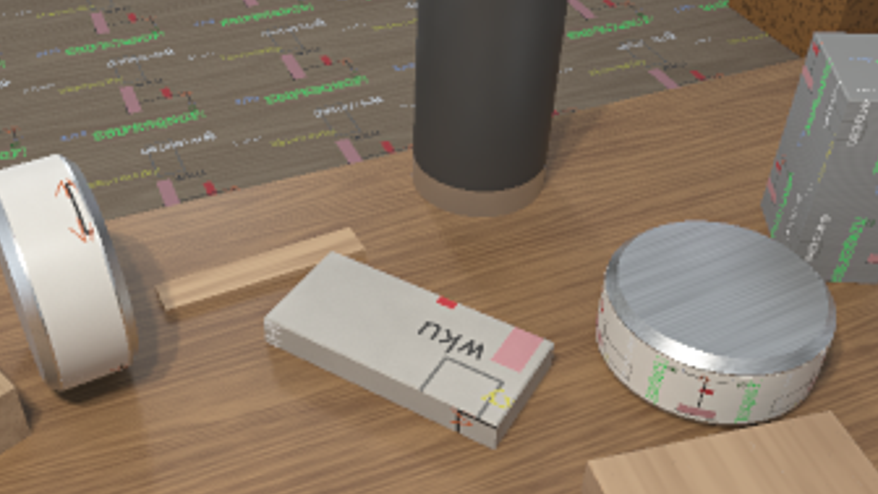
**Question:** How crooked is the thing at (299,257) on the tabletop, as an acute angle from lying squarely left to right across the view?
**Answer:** 28°.

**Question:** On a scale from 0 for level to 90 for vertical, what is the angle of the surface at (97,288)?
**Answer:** 63°.

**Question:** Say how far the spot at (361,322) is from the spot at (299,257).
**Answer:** 6.0 centimeters.

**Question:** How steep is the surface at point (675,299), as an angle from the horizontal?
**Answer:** 0°.

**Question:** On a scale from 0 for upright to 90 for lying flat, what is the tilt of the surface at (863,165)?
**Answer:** 0°.

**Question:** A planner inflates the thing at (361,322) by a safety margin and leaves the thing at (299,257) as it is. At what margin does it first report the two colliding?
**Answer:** 0.6 centimeters.

